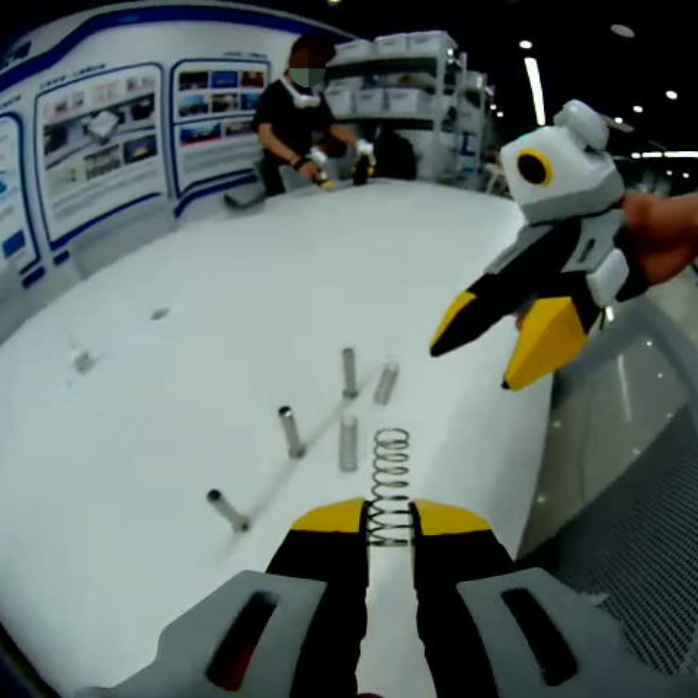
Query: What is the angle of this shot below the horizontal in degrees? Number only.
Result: 39
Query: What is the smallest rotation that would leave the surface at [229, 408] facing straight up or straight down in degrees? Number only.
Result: 0
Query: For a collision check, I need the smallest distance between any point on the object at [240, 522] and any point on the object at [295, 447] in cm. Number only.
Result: 7.0
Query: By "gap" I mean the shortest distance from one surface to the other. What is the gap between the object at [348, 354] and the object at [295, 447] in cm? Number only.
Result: 7.1
